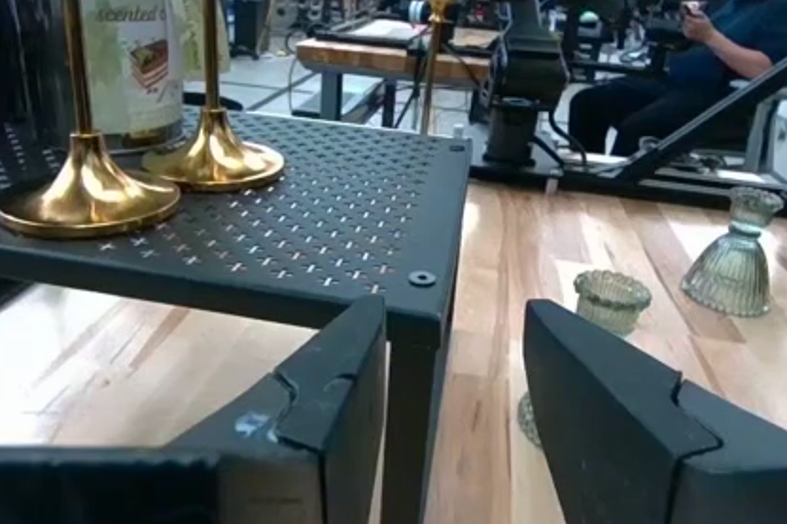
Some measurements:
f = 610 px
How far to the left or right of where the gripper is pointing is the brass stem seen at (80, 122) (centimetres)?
About 14.4cm left, I think.
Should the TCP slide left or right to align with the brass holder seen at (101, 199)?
That's left.
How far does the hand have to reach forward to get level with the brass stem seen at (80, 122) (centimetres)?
It's 15.6cm.
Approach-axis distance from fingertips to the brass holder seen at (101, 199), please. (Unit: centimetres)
14.3cm in the pointing direction.
